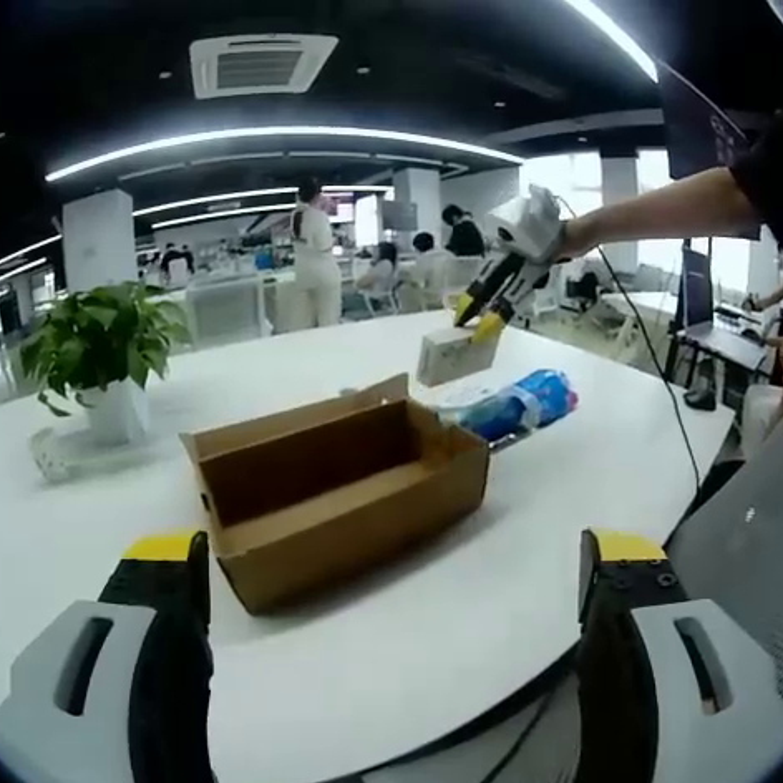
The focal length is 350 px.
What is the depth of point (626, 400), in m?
0.622
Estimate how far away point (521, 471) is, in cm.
45.2
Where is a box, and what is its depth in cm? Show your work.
Location: (452, 355)
Opposite edges: (449, 326), (464, 376)
Span in the image = √((464 - 449)² + (376 - 326)²) = 52 px
Actual span ≈ 6.5 cm
Distance = focal length × actual span / span in the image = 350 × 6.5 / 52 = 43.8 cm
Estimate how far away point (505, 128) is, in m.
4.193
